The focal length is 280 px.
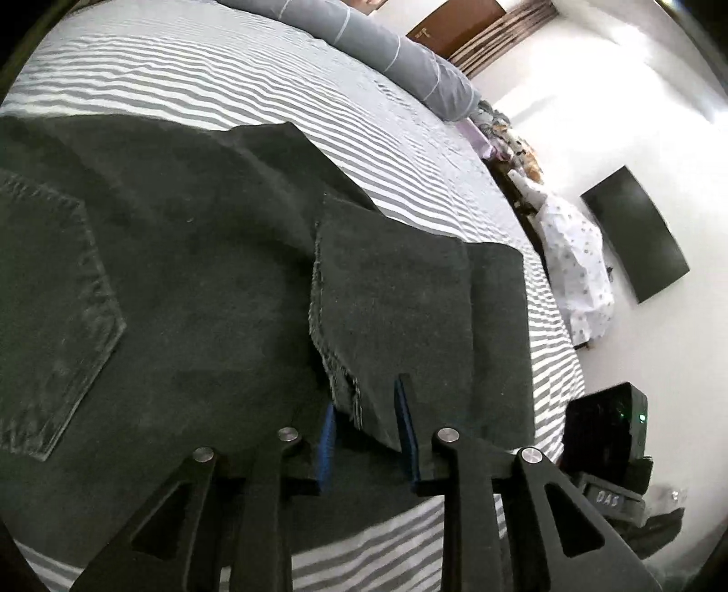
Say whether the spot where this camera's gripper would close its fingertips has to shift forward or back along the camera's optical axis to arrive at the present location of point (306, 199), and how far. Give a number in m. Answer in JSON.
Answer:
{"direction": "forward", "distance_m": 0.038}

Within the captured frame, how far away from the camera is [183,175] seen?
4.58 inches

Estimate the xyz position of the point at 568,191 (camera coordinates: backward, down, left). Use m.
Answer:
(-1.685, -0.945, -1.647)

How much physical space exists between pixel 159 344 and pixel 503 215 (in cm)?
76.4

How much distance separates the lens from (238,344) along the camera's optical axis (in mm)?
113

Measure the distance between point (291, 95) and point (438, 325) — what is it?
0.928ft

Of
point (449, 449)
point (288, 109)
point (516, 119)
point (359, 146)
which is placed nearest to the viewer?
point (449, 449)

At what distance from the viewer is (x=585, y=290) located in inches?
48.10

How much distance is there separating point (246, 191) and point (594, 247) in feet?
6.273

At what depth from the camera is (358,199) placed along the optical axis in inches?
7.96

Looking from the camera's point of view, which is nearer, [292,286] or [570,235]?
[292,286]

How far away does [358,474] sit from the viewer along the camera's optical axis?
11.9 centimetres

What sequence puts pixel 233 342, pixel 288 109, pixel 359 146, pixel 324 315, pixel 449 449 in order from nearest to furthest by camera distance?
pixel 449 449 < pixel 233 342 < pixel 324 315 < pixel 288 109 < pixel 359 146

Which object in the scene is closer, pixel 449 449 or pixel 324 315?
pixel 449 449

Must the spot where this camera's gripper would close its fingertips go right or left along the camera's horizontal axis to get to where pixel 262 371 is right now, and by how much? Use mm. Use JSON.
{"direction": "left", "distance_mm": 45}

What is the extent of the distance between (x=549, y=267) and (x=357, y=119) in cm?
156.5

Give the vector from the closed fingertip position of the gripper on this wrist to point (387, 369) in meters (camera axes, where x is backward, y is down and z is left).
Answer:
(-0.013, -0.002, -0.011)

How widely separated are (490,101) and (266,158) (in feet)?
11.184

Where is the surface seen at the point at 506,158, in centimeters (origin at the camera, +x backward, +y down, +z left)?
(-170.3, -112.7, -106.0)

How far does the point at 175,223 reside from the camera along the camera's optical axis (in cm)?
10.9

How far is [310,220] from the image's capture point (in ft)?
0.538

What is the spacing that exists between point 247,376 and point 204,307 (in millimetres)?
36

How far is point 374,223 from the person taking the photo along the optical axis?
18.0 cm

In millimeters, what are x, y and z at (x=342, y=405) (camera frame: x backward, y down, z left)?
(-123, 46, 11)

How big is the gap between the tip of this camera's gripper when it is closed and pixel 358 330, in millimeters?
26

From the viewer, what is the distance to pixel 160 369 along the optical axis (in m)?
0.085

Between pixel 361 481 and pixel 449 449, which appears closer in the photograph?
pixel 449 449
